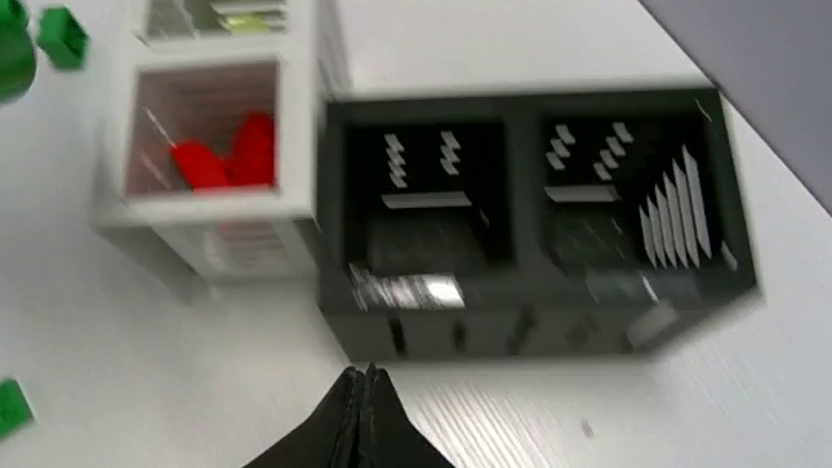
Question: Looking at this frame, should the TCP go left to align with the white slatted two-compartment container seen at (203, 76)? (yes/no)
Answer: yes

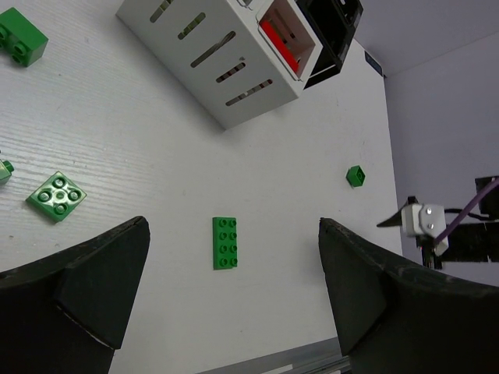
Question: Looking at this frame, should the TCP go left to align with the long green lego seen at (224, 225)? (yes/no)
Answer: yes

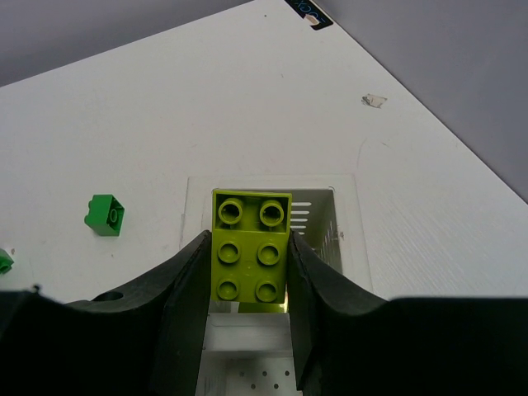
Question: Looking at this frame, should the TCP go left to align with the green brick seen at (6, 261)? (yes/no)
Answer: yes

